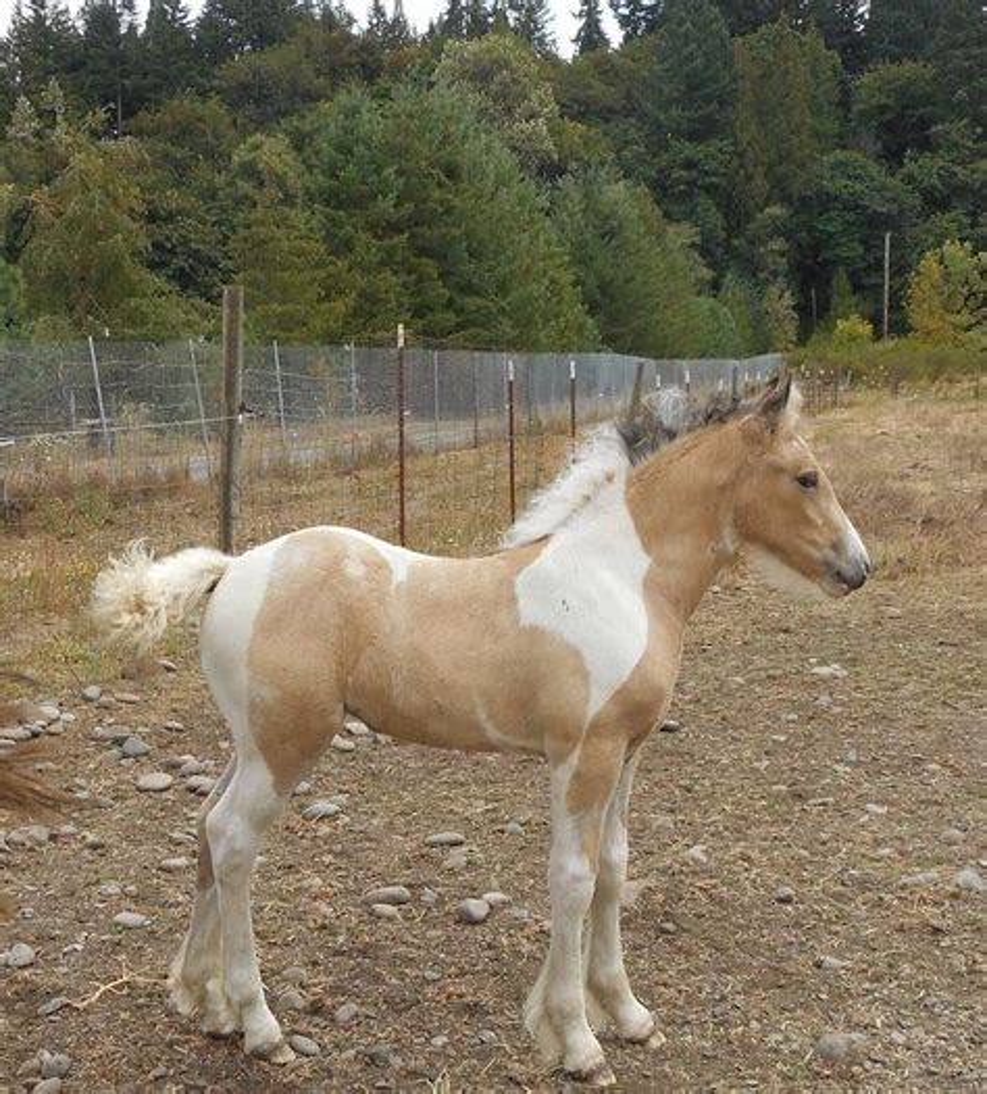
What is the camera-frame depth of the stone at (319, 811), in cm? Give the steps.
Edges: (302, 813), (341, 808)
Actual size parallel to the image plane ≈ 16.4 cm
Apparent size = sqrt((341 - 302)^2 + (813 - 808)^2) = 39 px
Focal length ≈ 1200 px
Depth = focal length * actual size / apparent size = 1200 * 16.4 / 39 = 504.6 cm
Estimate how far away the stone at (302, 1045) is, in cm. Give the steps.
Edges: (288, 1041), (320, 1049)
Actual size parallel to the image plane ≈ 9.3 cm
Apparent size = sqrt((320 - 288)^2 + (1049 - 1041)^2) = 33 px
Depth = focal length * actual size / apparent size = 1200 * 9.3 / 33 = 338.2 cm
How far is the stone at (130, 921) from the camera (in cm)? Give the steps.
Edges: (112, 920), (149, 920)
Actual size parallel to the image plane ≈ 12.7 cm
Apparent size = 149 - 112 = 37 px
Depth = focal length * actual size / apparent size = 1200 * 12.7 / 37 = 411.9 cm
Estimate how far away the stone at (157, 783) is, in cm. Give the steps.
Edges: (136, 781), (173, 781)
Actual size parallel to the image plane ≈ 16.2 cm
Apparent size = 173 - 136 = 37 px
Depth = focal length * actual size / apparent size = 1200 * 16.2 / 37 = 525.4 cm
